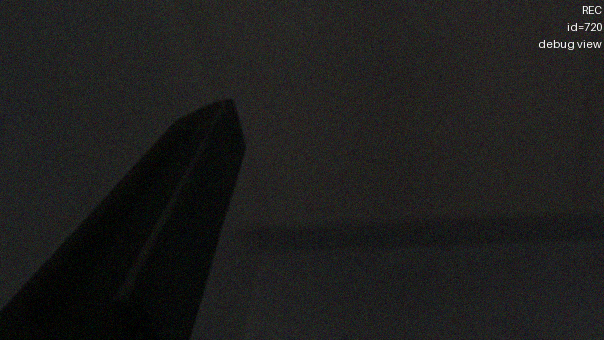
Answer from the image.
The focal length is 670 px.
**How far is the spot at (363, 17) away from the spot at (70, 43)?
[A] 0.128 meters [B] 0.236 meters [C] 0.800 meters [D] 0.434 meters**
[B] 0.236 meters

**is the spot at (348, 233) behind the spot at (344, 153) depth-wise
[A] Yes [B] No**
[A] Yes

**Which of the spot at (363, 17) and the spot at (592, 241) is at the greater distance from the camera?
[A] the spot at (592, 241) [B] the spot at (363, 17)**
[A] the spot at (592, 241)

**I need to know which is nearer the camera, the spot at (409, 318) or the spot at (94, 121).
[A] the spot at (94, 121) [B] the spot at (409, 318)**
[A] the spot at (94, 121)

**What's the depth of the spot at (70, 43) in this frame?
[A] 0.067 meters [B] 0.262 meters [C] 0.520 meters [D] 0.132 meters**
[C] 0.520 meters

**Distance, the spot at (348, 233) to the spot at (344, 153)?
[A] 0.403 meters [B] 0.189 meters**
[B] 0.189 meters

